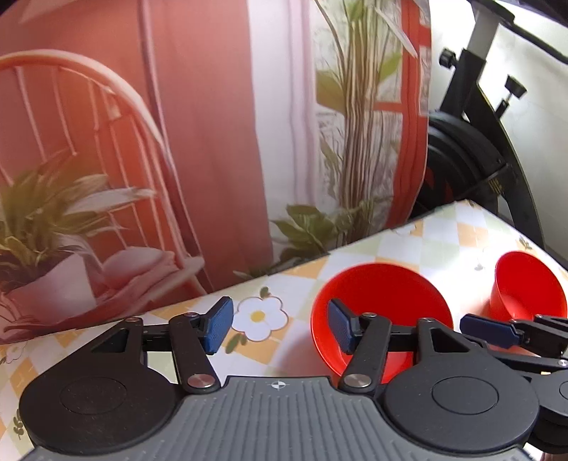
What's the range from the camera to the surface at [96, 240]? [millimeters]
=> About 266mm from the camera.
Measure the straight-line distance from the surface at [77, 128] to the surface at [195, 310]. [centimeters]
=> Approximately 23.4cm.
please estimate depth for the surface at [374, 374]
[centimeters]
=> 6.1cm.
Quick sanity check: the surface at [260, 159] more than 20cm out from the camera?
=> Yes.
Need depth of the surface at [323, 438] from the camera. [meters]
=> Maybe 0.041m.
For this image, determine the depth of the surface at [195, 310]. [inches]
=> The depth is 11.1in.
